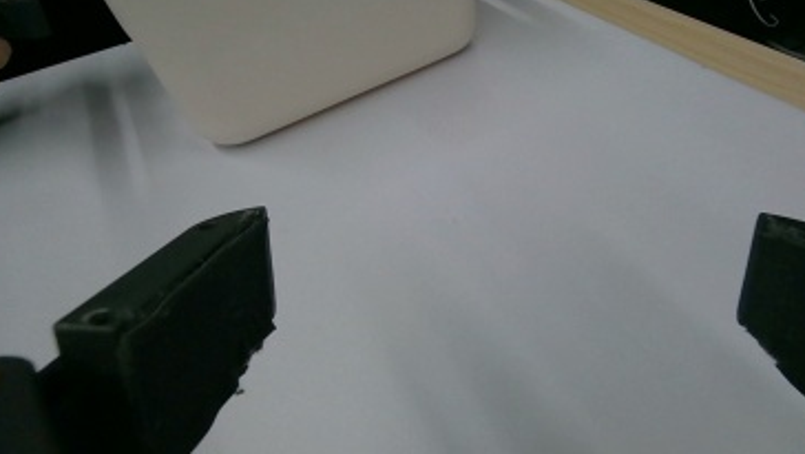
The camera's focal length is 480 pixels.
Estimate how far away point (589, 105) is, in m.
0.36
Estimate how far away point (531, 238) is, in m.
0.28
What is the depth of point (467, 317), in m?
0.24
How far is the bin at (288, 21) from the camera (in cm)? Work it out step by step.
True size: about 24.1 cm
Edge pixels: (129, 34), (472, 34)
Size in the image = 472 - 129 = 343 px
Depth = focal length * true size / size in the image = 480 * 24.1 / 343 = 33.7 cm
